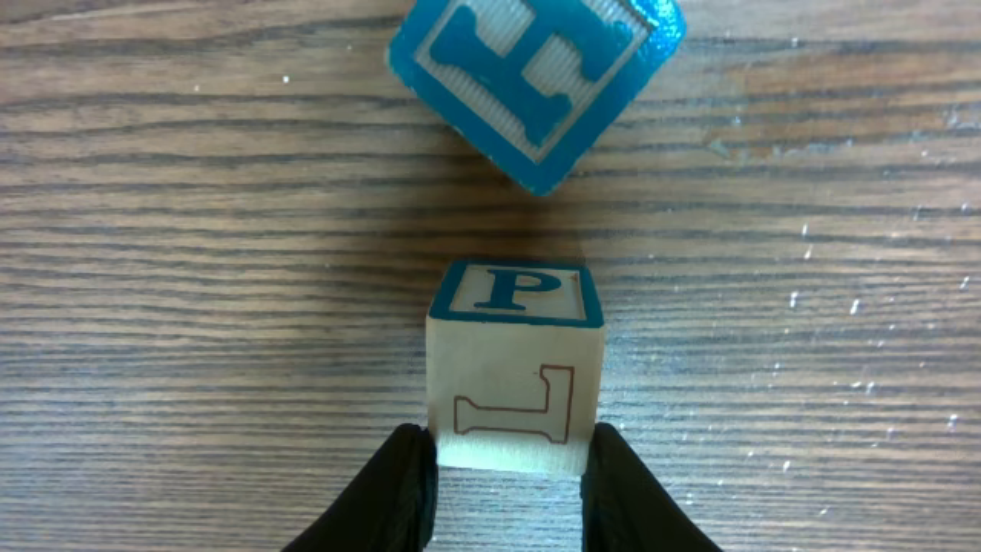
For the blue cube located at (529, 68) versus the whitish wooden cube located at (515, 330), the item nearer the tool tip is the whitish wooden cube.
